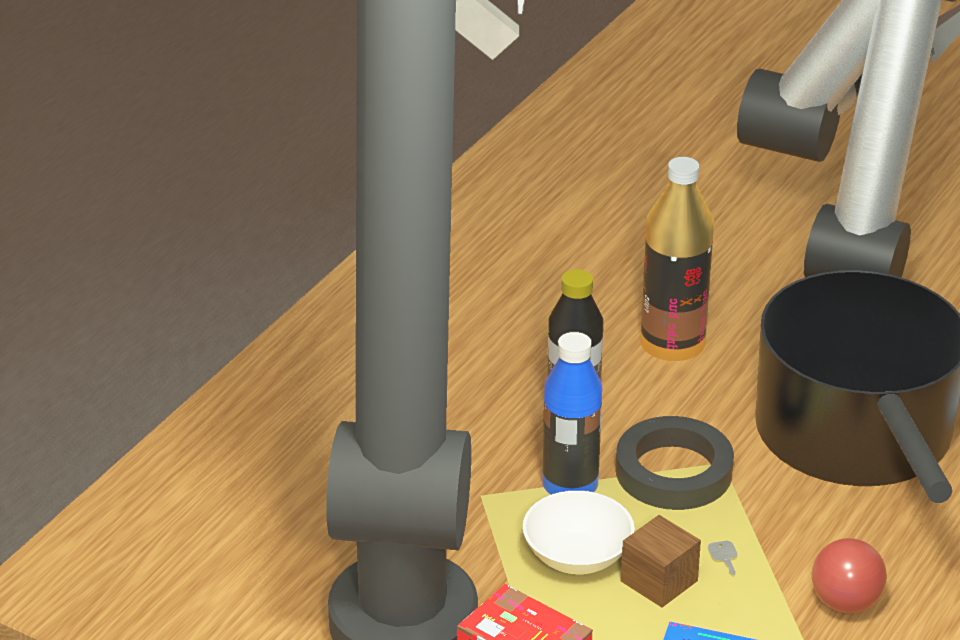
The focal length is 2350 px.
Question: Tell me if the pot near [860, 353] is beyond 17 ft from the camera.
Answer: No.

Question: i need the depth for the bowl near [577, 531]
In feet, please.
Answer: ~7.2 ft.

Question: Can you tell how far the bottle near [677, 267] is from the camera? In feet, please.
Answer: ~7.7 ft.

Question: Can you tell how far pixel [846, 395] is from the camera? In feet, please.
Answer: ~7.2 ft.

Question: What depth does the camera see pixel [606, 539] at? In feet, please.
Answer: ~7.1 ft.

